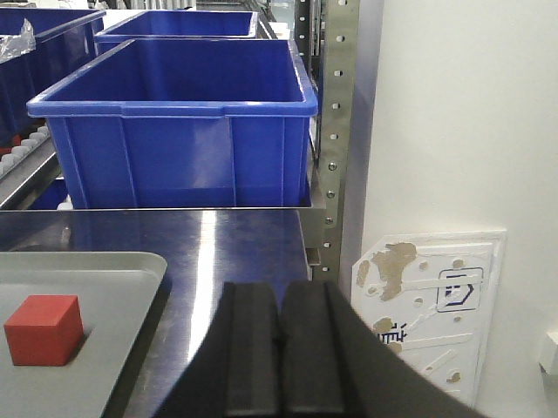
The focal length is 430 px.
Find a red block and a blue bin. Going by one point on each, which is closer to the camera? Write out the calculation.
Red block: at (44, 331), depth ≈ 28.5 cm
Blue bin: at (166, 124), depth ≈ 52.5 cm
Compare the depths: 28.5 < 52.5
Closer to the camera: red block
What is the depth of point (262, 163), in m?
0.558
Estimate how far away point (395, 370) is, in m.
0.076
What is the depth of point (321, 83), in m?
0.716
